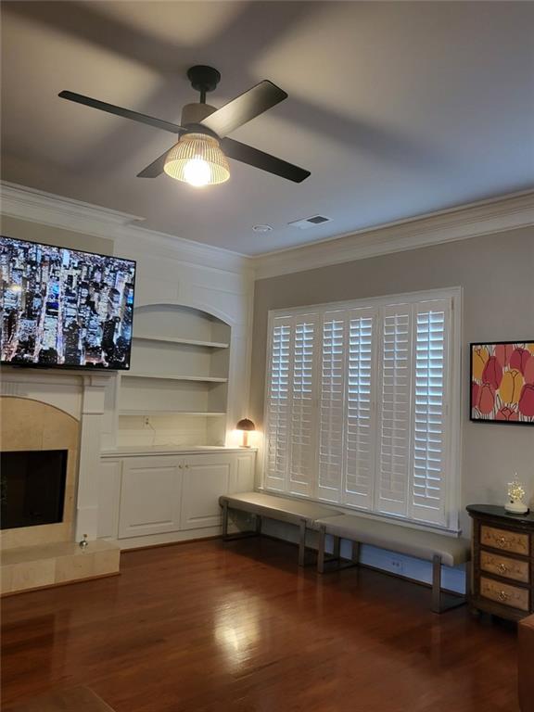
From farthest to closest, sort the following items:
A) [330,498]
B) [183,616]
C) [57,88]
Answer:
[330,498] → [183,616] → [57,88]

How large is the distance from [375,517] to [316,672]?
2048mm

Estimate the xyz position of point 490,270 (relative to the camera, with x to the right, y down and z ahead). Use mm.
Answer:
(1792, -686, 4332)

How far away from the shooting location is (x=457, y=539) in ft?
13.9

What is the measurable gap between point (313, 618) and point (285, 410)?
8.00 feet

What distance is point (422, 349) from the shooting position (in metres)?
4.66

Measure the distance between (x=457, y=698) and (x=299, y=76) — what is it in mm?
3244

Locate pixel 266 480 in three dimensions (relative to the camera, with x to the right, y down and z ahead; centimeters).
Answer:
(-1, 137, 593)

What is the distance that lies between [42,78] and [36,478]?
3.21 meters

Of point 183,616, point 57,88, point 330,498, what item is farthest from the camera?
point 330,498

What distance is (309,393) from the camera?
18.3 ft

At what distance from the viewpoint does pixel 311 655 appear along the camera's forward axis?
3.15 metres

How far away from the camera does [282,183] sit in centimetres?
402

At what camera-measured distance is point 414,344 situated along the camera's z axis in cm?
472

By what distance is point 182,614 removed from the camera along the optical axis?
3.68 m

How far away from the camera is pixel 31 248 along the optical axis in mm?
4293

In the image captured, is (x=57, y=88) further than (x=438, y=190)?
No

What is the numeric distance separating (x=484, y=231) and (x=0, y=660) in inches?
174

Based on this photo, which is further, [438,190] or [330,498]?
[330,498]

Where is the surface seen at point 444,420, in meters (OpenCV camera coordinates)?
(1.46, 0.53, 4.45)

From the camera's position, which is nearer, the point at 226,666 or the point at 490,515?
the point at 226,666

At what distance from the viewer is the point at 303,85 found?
2785 millimetres

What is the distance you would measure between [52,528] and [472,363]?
373cm
